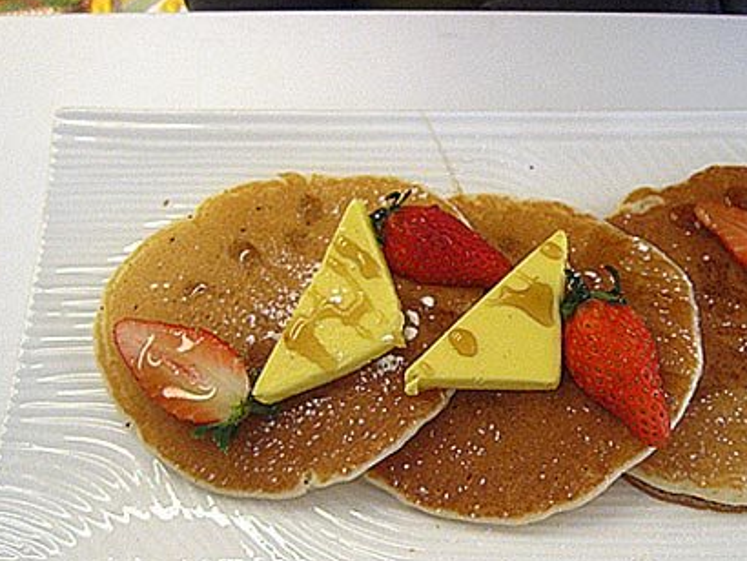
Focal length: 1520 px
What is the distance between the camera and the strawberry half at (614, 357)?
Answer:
It's 19.8 inches away.
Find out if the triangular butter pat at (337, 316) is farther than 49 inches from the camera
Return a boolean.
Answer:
False
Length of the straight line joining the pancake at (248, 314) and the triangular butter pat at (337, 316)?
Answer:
Roughly 1.4 inches.
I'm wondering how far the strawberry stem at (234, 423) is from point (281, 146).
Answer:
Roughly 5.0 inches.
